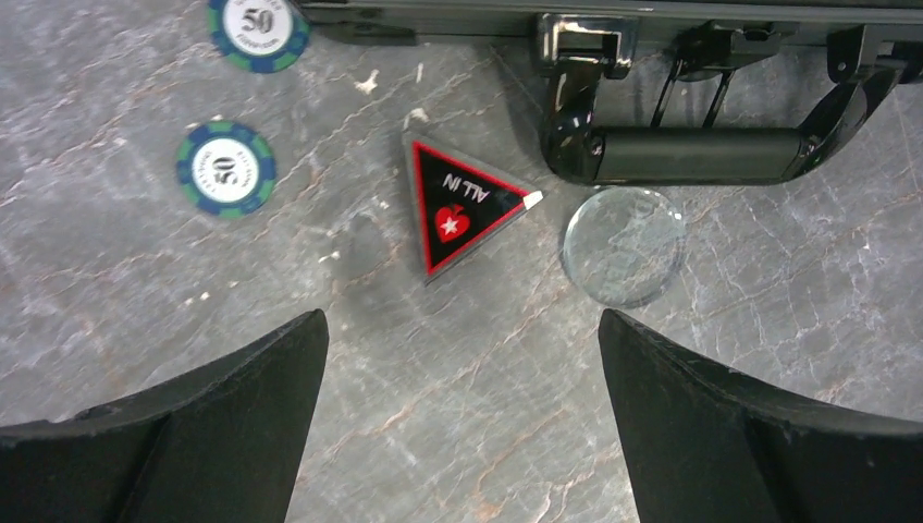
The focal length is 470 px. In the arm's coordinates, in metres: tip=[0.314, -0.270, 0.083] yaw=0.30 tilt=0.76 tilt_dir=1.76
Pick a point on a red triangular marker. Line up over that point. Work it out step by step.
Red triangular marker: at (472, 198)
Going straight down, the gripper lands at: (448, 284)
Gap right in the picture ≈ 0.011 m
Gap up in the picture ≈ 0.039 m
Picture right, in the arm's axes = (cos(yaw), sin(yaw)) = (cos(0.30), sin(0.30)) = (0.955, 0.296)
Picture up, in the arm's axes = (-sin(yaw), cos(yaw)) = (-0.296, 0.955)
Move = gap right × picture right + gap up × picture up = 0.011 × (0.955, 0.296) + 0.039 × (-0.296, 0.955) = (-0.001, 0.041) m
Goal = tip + move = (0.314, -0.270) + (-0.001, 0.041) = (0.313, -0.229) m
Length of the move = √((-0.001)² + 0.041²) = 0.041 m
Lined up to begin with (within 0.02 m)? 0.041 ≥ 0.02, so no
